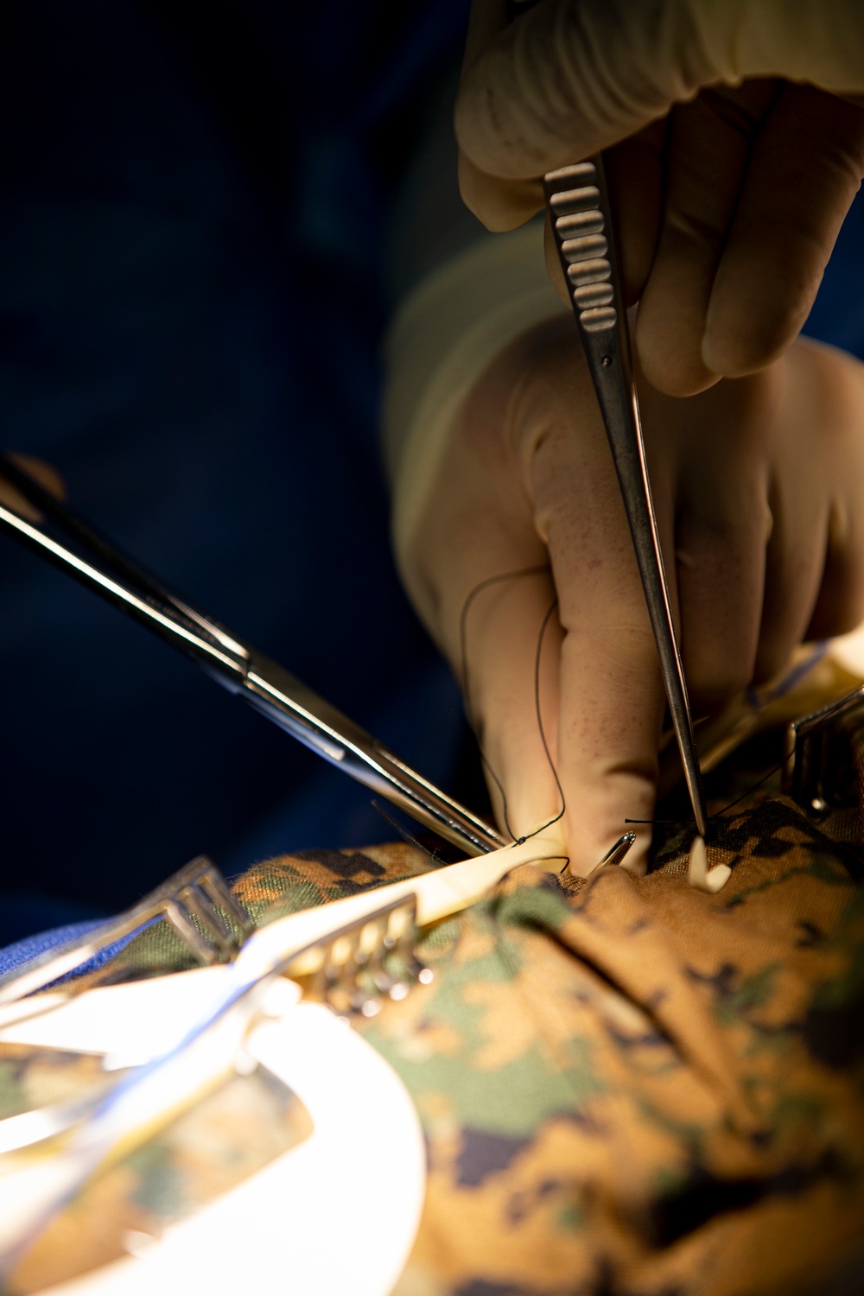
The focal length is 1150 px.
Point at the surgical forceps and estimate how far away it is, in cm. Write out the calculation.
Location: (620, 415)
Endpoints: (568, 166), (703, 835)
Span in pixels = sqrt((703 - 568)**2 + (835 - 166)**2) = 682 px
Actual span ~ 11.5 cm
Distance from the camera = focal length * actual span / span in pixels = 1150 * 11.5 / 682 = 19.4 cm
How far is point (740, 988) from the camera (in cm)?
17.3
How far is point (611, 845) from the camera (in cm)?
23.1
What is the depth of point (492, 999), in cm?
18.0
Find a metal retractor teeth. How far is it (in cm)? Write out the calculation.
Location: (367, 962)
Endpoints: (313, 994), (414, 933)
Span in pixels = sqrt((414 - 313)**2 + (994 - 933)**2) = 118 px
Actual span ~ 1.9 cm
Distance from the camera = focal length * actual span / span in pixels = 1150 * 1.9 / 118 = 18.5 cm
